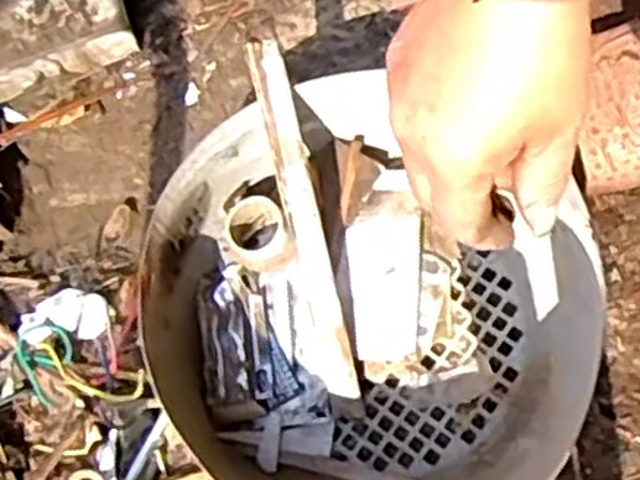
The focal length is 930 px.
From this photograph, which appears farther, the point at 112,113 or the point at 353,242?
the point at 112,113

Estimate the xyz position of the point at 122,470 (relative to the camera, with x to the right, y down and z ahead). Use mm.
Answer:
(-115, 135, 545)

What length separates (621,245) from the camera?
514 millimetres

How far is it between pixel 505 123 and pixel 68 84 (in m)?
0.36

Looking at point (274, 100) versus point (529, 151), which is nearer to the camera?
point (529, 151)

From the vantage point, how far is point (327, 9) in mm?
584

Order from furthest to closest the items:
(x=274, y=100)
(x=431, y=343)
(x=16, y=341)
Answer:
(x=16, y=341) → (x=431, y=343) → (x=274, y=100)

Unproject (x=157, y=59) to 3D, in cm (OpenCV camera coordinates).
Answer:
(-10.4, -11.5, 59.3)

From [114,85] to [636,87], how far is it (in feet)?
1.05

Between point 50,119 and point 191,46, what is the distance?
10.6 centimetres

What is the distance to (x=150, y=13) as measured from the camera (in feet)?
1.97

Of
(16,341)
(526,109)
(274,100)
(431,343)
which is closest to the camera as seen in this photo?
(526,109)

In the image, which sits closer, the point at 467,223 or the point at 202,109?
the point at 467,223

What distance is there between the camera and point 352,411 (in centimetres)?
50.3

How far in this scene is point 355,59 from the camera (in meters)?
0.57

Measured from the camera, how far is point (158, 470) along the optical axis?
539 mm

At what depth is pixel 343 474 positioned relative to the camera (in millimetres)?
489

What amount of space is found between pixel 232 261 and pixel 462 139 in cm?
21.8

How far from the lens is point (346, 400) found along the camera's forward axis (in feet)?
1.65

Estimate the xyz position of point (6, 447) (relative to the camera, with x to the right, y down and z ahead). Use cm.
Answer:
(-19.1, 12.6, 57.0)

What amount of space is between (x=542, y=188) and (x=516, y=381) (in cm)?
16.2

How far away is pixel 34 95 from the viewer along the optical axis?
618 mm
